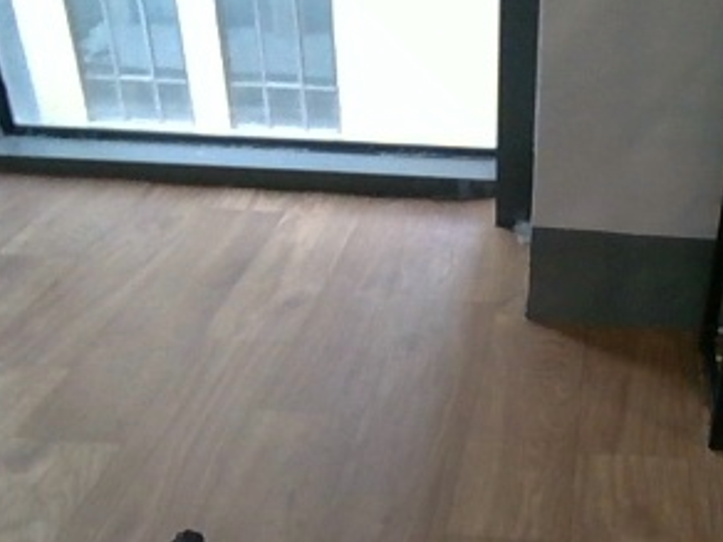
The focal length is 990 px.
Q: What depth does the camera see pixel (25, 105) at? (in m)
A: 1.813 m.
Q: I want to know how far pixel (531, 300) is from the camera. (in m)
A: The depth is 1.189 m.
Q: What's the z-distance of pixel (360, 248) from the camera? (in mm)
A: Somewhere near 1363 mm.
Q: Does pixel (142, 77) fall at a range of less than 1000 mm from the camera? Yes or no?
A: no
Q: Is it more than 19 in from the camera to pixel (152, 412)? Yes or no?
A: yes
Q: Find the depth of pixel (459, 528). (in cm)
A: Estimated at 83.8 cm.
